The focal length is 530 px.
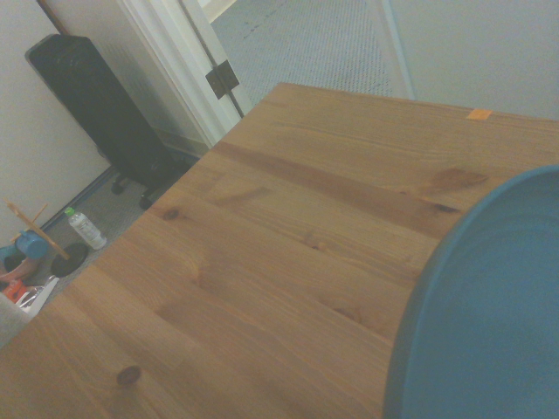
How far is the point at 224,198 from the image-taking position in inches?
25.44

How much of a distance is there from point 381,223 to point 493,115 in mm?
174

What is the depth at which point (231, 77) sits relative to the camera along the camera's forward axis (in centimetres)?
217.8

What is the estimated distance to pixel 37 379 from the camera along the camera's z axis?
554mm

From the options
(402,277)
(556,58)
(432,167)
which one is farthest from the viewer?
(556,58)

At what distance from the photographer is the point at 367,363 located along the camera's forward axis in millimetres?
413

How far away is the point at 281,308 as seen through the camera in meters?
0.49

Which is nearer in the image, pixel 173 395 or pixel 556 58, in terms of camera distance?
pixel 173 395

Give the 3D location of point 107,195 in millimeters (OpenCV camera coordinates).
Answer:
(-802, -98, 2525)

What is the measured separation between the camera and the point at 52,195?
251.2 cm

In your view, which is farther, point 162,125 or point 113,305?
point 162,125

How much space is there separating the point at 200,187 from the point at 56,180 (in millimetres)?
2048

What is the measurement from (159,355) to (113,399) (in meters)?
0.06

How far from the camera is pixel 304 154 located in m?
0.64

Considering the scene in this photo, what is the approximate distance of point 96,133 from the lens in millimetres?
2139

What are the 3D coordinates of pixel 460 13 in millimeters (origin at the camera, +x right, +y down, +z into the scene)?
(317, -351, 920)

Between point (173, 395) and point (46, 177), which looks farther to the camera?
point (46, 177)

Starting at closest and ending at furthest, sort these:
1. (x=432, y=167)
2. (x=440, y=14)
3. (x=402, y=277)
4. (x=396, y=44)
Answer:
(x=402, y=277) → (x=432, y=167) → (x=440, y=14) → (x=396, y=44)

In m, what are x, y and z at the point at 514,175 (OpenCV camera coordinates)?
(0.220, -0.038, 0.493)

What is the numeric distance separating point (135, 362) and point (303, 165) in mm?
287

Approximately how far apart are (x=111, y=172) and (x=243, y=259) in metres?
2.26

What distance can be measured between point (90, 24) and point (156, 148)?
0.55 m

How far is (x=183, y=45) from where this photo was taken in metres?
1.96
